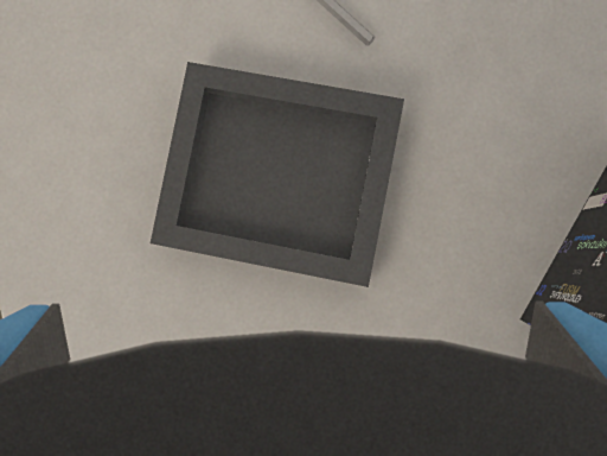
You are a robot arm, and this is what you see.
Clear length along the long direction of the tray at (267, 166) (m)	0.07
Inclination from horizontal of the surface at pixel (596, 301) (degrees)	90
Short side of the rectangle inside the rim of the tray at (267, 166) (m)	0.05
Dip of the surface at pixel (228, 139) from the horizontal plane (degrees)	0
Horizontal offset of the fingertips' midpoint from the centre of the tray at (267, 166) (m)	0.05
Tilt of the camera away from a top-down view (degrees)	5
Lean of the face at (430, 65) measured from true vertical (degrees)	90
